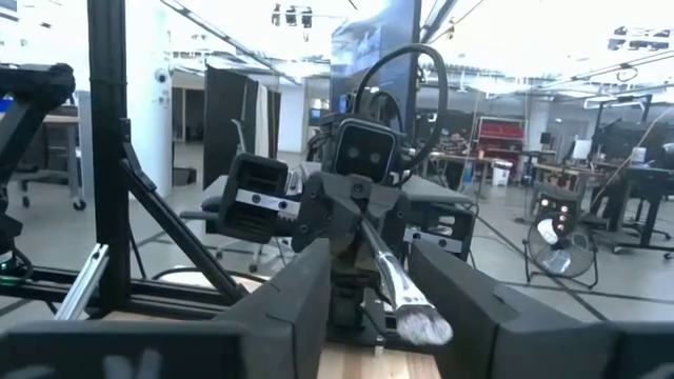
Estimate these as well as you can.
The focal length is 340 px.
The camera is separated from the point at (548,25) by 457.0 cm.
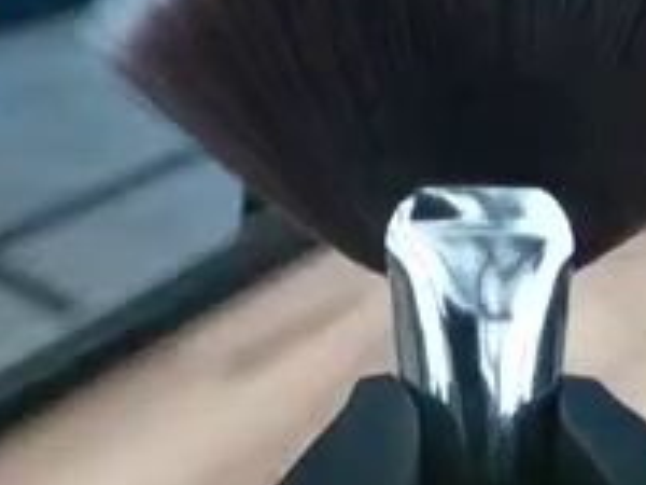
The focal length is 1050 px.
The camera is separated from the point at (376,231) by 12.1 cm.
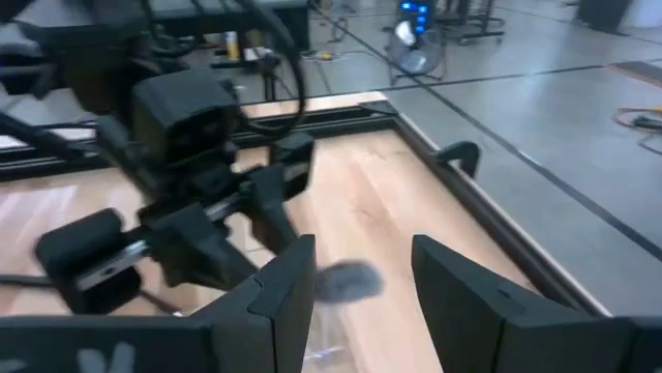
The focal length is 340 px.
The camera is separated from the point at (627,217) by 164.4 cm.
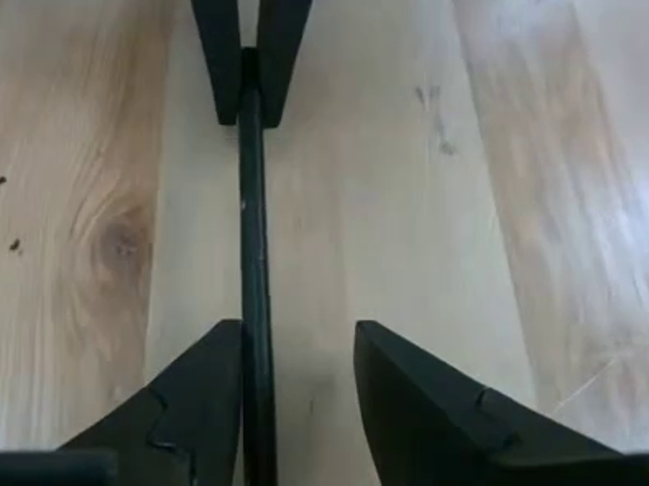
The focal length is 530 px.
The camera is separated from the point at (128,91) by 13.2 cm.
